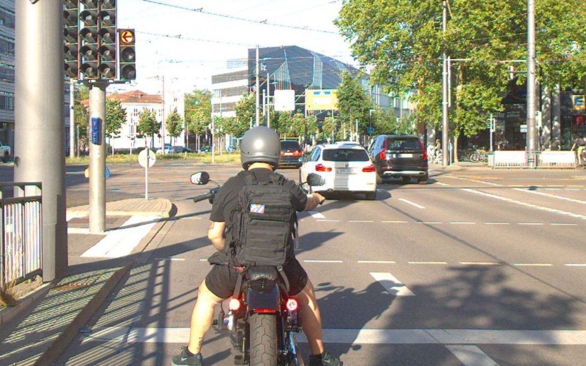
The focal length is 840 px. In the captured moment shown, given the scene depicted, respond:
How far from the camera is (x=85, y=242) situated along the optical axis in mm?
12388

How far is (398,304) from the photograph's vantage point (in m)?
8.42

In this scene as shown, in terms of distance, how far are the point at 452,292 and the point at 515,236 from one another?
6.09 metres

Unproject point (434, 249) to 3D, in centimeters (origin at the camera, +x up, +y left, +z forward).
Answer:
(-93, -208, 1266)

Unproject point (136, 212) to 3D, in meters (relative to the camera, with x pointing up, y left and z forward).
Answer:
(-0.57, 3.14, 16.94)

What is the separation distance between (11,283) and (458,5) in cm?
5767

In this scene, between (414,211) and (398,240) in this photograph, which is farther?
(414,211)

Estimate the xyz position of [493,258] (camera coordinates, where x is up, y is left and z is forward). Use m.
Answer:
(-0.99, -2.76, 11.89)

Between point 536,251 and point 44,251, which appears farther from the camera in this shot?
point 536,251

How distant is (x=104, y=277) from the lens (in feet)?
28.5

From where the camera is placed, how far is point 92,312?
289 inches

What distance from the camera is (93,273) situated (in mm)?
8959

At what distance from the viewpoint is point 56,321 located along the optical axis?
6.59 m

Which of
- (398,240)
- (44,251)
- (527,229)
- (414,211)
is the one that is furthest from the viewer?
(414,211)

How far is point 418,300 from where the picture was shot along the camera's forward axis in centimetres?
855

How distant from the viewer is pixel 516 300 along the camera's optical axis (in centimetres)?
872

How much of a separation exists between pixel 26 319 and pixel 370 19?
6061cm

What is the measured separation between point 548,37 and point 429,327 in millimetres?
64954

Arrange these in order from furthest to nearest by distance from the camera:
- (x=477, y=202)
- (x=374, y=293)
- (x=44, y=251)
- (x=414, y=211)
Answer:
(x=477, y=202) > (x=414, y=211) > (x=374, y=293) > (x=44, y=251)

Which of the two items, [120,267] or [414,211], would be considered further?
[414,211]

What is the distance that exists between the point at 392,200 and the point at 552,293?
13.6m

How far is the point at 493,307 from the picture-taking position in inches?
325

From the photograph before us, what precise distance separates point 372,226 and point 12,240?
9708 mm
